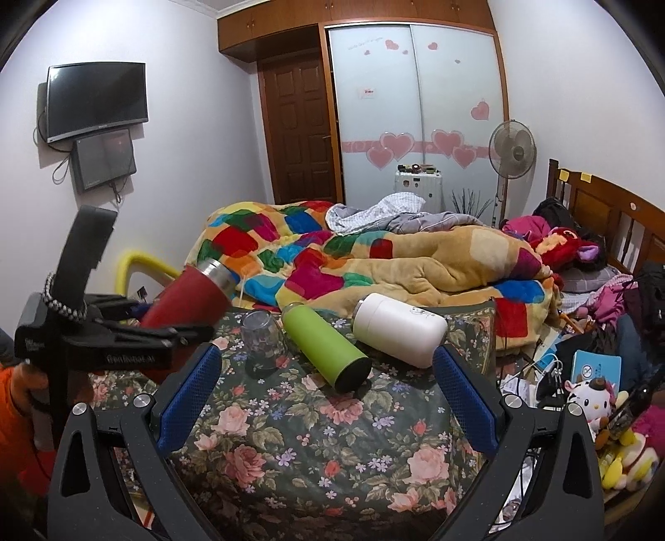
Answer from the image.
pixel (240,440) camera distance ... 0.294 metres
depth to pixel (247,279) ... 0.788 metres
pixel (205,352) camera depth ... 0.104 metres
true distance pixel (205,352) to pixel (311,479) ... 0.259 metres
pixel (140,240) observed depth ... 1.296 metres
viewer distance to pixel (375,243) ... 0.882 metres
